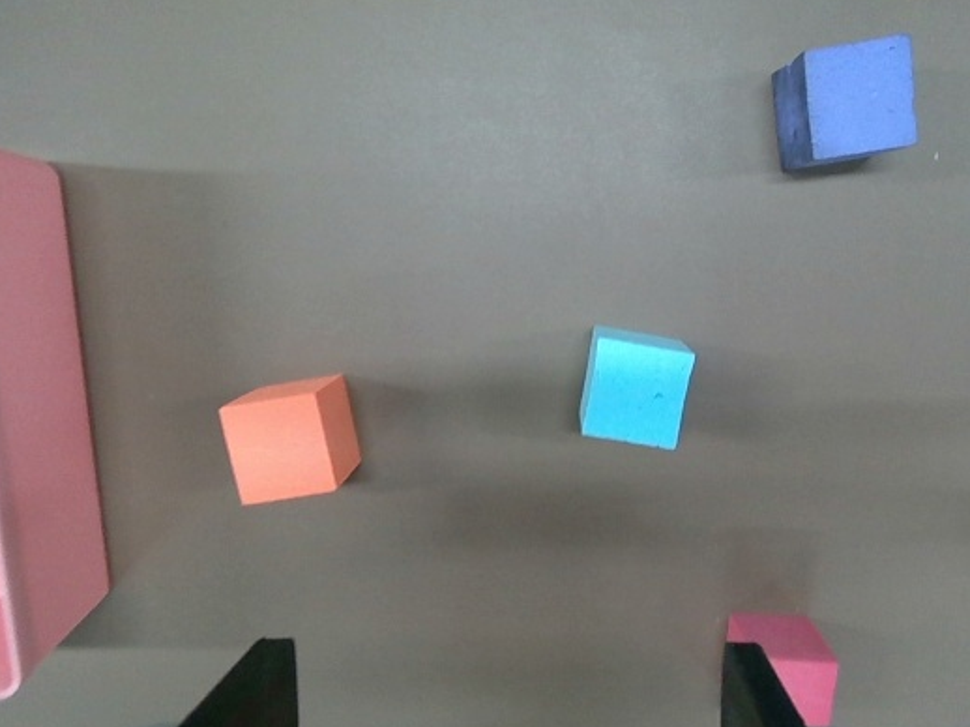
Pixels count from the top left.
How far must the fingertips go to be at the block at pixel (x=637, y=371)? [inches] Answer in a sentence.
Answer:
The block at pixel (x=637, y=371) lies roughly 11.0 inches from the fingertips.
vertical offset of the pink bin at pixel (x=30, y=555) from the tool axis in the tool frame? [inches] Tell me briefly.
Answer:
Go 2.4 inches down.
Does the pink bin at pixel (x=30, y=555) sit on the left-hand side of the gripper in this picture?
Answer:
yes
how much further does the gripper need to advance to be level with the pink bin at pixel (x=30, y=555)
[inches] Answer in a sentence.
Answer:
The forward offset of the pink bin at pixel (x=30, y=555) from the gripper's fingertips along the gripper's pointing direction is 10.1 inches.
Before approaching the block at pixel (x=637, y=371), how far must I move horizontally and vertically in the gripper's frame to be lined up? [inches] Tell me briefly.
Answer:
You'd move 2.2 inches right and 1.8 inches up.
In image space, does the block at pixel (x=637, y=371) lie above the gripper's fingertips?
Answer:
Yes.
